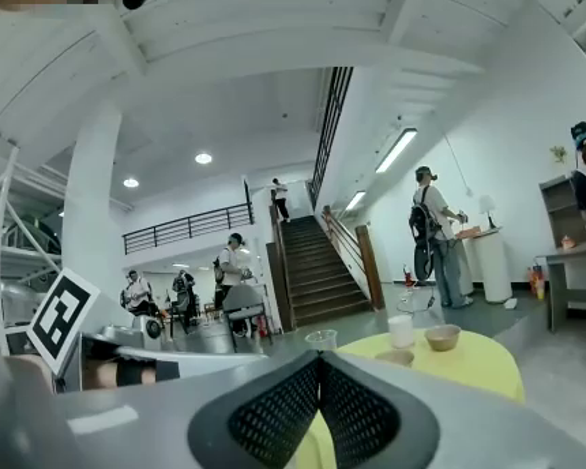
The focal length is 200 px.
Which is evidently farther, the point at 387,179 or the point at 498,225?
the point at 387,179

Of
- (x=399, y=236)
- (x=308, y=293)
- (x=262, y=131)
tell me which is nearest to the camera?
(x=308, y=293)

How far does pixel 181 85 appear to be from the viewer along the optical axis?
1394 mm

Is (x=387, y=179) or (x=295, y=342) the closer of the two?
(x=295, y=342)

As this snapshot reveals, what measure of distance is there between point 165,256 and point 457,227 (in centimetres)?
795.0

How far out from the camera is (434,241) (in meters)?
1.954

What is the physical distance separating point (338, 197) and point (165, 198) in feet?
20.957

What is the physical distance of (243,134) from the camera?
21.599 ft

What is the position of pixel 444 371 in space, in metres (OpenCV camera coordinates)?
(0.371, 0.342, 0.366)

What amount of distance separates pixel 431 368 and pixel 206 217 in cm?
766.0

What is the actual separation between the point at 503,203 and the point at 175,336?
594.4 cm

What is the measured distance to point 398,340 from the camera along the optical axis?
57.8 cm

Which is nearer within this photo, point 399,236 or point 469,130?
point 469,130

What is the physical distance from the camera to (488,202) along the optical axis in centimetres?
159.0

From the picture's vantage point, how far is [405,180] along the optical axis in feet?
11.550

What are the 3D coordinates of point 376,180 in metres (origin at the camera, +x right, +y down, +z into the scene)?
(1.992, -1.330, 4.656)

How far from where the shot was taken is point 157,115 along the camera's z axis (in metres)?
4.866

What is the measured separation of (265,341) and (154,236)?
253.23 inches

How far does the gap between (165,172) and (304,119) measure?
17.082 feet

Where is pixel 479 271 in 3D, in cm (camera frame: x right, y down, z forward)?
(237.7, 45.6, 199.7)

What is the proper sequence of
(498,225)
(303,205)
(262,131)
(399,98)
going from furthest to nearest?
1. (303,205)
2. (262,131)
3. (399,98)
4. (498,225)

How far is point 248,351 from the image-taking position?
2.238 metres

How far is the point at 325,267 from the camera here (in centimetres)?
413.0
